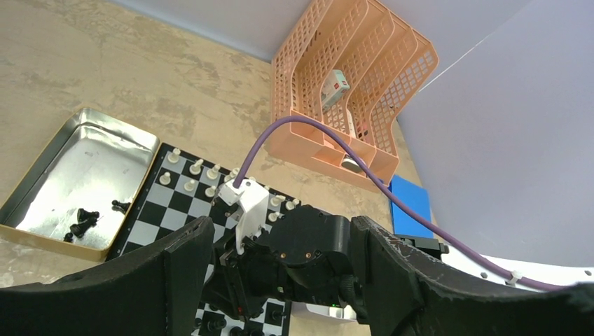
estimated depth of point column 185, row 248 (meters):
0.109
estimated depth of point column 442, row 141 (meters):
0.969
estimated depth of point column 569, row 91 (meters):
0.715
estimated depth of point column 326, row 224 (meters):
0.250
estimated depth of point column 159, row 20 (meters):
0.654
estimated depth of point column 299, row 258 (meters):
0.239
